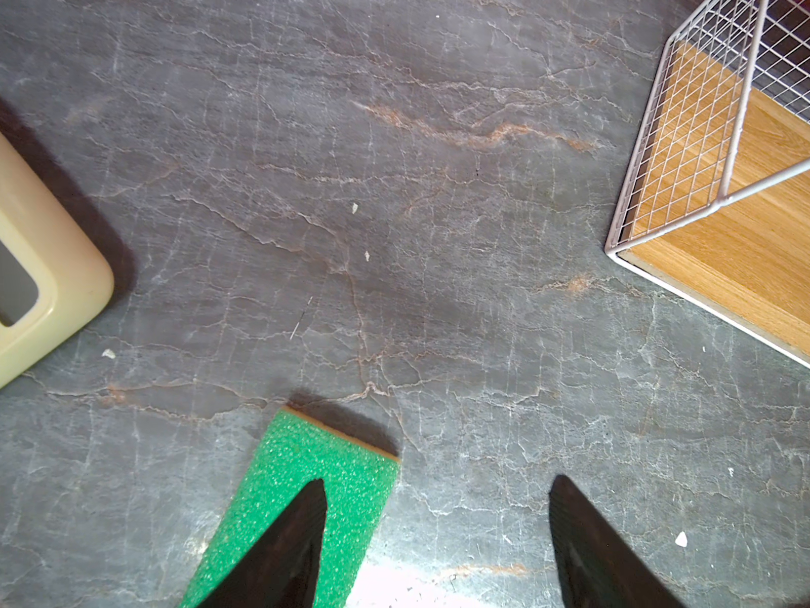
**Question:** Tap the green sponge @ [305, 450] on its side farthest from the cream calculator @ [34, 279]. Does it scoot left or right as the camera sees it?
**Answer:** left

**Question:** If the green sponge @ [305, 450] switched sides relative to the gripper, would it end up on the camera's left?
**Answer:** no

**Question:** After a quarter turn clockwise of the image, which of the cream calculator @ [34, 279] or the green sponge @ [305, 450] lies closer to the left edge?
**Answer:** the green sponge

